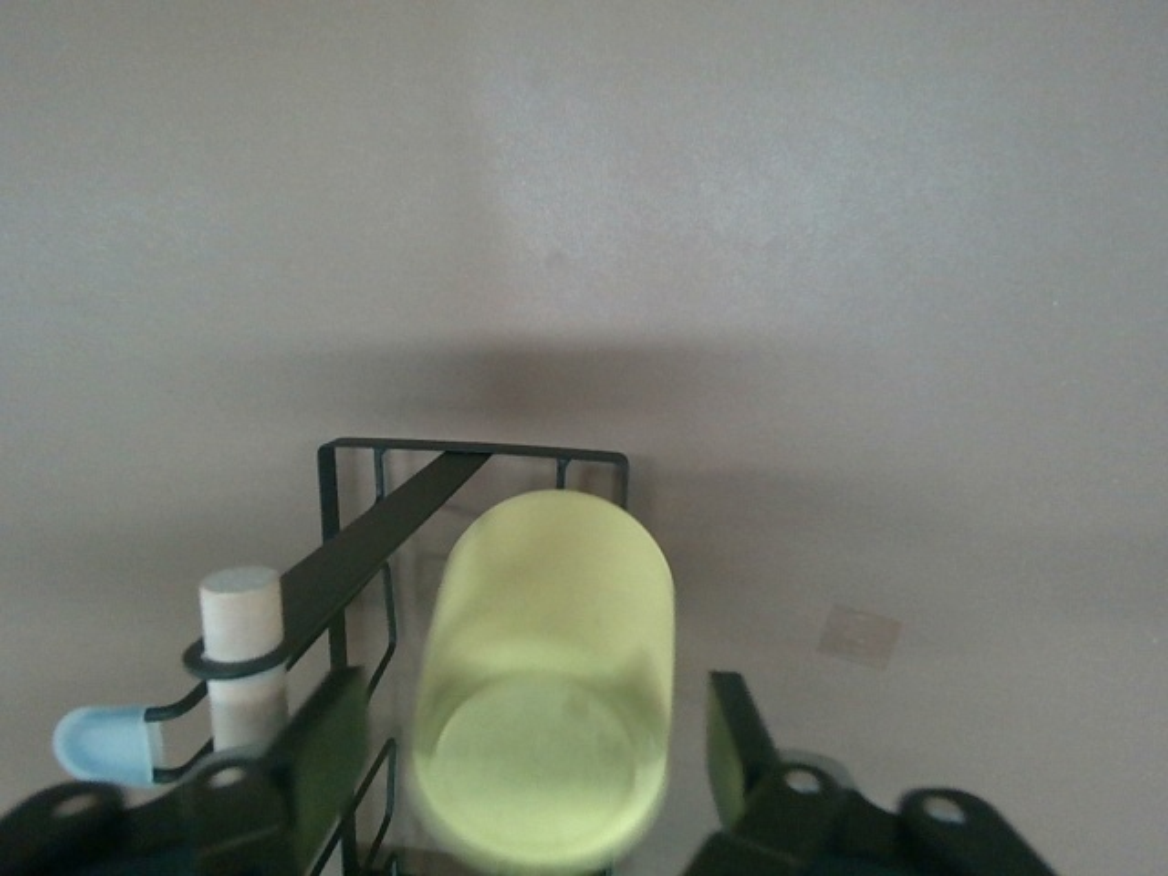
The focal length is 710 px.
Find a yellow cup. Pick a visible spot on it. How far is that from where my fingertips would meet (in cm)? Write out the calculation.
Where the fingertips would meet: pixel (542, 698), depth: about 16.4 cm
Yellow cup: pixel (544, 694), depth: about 15.6 cm
Ahead = object depth - fingertip depth = 15.6 - 16.4 = -0.8 cm
Right of the fingertips: about 0.1 cm
Down from the fingertips: about -0.4 cm
Straight-line distance = sqrt(ahead^2 + right^2 + down^2) = sqrt((-0.8)^2 + 0.1^2 + (-0.4)^2) = 0.9 cm
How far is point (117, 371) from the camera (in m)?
0.31
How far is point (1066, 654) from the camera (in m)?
0.29
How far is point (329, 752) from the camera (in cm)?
13.1
